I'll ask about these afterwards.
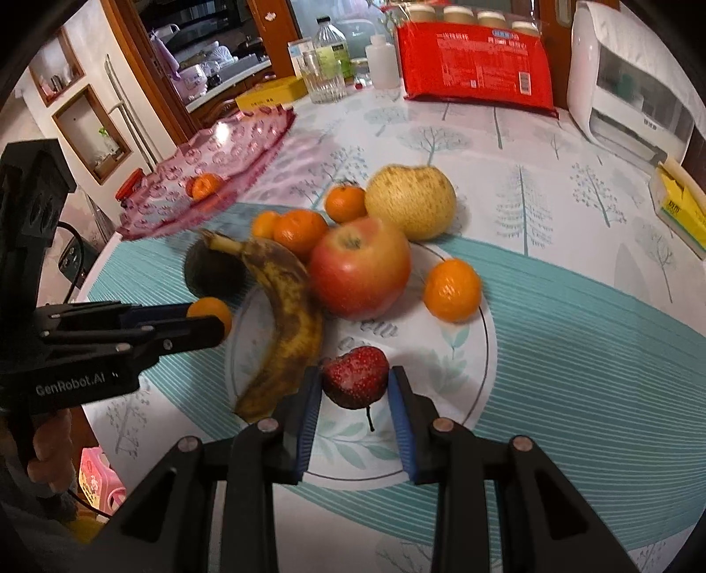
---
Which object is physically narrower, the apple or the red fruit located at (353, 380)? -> red fruit
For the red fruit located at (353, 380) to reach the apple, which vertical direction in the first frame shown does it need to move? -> up
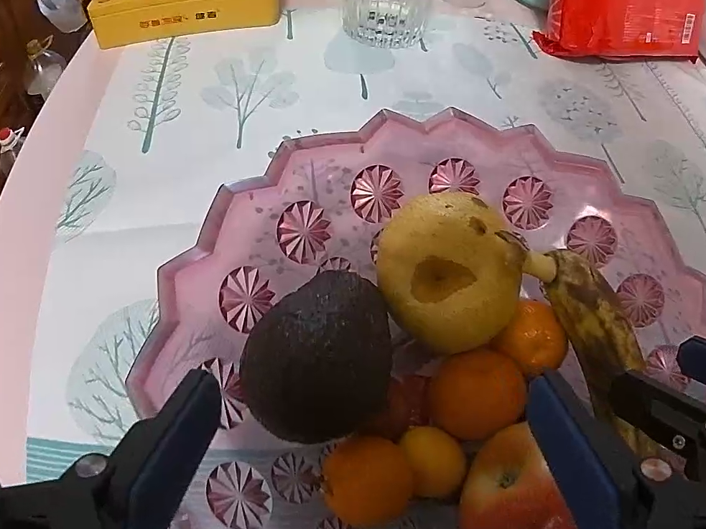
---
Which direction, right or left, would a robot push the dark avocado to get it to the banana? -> right
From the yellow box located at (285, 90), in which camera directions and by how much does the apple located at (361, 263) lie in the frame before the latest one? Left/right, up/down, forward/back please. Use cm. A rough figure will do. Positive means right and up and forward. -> [16, -46, -31]
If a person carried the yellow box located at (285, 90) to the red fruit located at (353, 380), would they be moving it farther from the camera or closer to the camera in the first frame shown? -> closer
